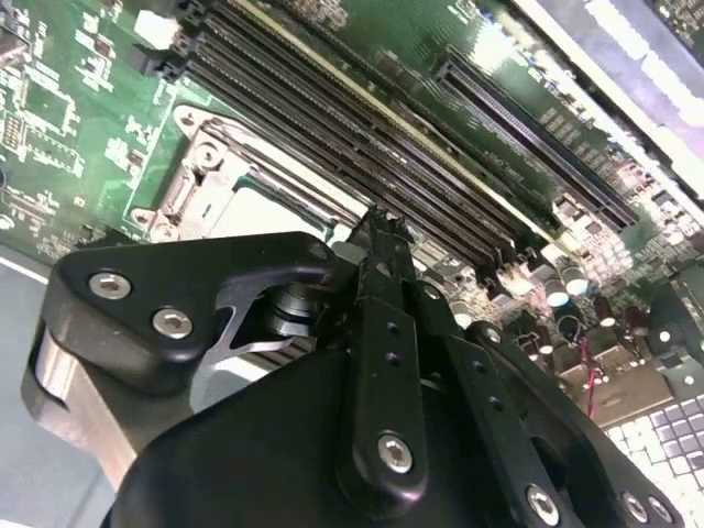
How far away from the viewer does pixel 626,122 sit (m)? About 0.073 metres.
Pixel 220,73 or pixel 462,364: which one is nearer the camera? Pixel 462,364.
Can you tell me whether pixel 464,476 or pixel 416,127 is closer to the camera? Pixel 464,476.
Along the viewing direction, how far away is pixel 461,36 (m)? About 0.128 metres.
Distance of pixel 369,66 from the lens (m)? About 0.136 metres.
